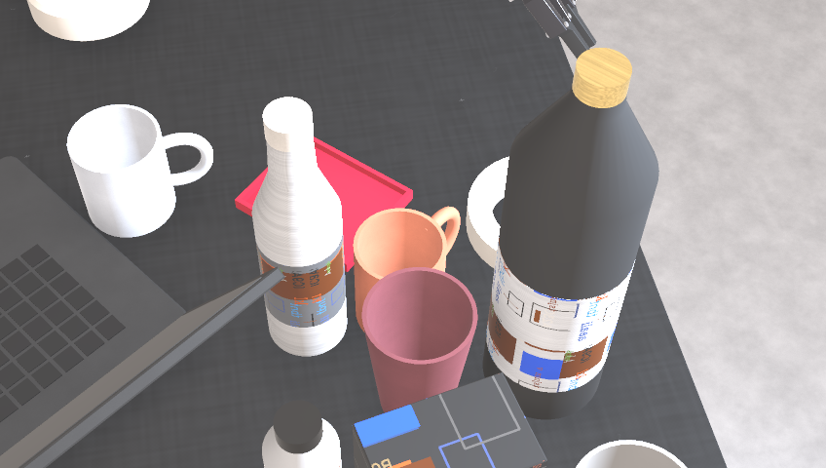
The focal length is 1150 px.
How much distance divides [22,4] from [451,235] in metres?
0.499

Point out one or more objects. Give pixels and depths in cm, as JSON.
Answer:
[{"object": "cup", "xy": [418, 331], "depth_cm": 82.5}, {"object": "bottle", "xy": [299, 236], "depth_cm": 75.0}]

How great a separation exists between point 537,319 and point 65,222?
40.6 cm

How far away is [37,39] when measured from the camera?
1.064 meters

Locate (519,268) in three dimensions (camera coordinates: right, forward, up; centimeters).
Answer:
(6.6, 71.2, -2.1)

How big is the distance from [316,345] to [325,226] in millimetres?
132

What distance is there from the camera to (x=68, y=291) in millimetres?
880

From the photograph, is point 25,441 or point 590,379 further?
point 590,379

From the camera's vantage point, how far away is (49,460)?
60.9 cm

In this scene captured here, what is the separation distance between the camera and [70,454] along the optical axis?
811mm

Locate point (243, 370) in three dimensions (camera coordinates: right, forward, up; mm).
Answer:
(-126, 855, -101)

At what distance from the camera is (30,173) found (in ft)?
3.120

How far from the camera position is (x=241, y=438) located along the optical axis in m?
0.822

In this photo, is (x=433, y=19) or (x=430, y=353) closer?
(x=430, y=353)

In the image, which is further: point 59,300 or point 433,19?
point 433,19

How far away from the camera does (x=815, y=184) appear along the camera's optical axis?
2.206 meters

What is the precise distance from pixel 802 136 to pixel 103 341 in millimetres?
1765

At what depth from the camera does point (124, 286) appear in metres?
0.884
